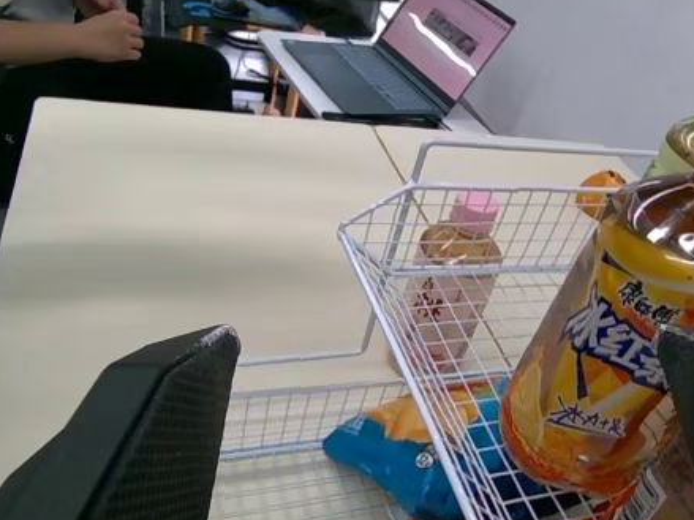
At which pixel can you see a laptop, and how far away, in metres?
[402, 48], 1.240 metres

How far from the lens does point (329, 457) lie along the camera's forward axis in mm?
390

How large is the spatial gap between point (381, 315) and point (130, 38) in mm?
981

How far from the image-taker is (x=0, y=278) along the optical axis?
0.47m

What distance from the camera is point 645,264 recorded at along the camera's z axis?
0.559 feet

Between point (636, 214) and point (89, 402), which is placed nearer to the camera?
point (89, 402)

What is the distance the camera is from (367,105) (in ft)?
3.56

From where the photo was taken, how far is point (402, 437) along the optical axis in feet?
1.06

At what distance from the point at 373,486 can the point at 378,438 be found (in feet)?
0.17

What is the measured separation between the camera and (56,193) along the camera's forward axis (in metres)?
0.56

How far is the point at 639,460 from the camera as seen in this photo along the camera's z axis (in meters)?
0.21

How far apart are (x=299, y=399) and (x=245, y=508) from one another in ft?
0.29

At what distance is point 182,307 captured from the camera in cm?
47.5

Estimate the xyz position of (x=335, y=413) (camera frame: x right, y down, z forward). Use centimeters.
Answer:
(-0.7, 10.5, 41.9)

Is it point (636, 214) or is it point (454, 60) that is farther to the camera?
point (454, 60)

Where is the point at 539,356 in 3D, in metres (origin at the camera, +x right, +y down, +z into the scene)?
(0.070, 0.035, 0.217)

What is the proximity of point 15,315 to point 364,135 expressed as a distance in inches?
17.75

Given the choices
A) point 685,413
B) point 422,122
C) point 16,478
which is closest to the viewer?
point 16,478
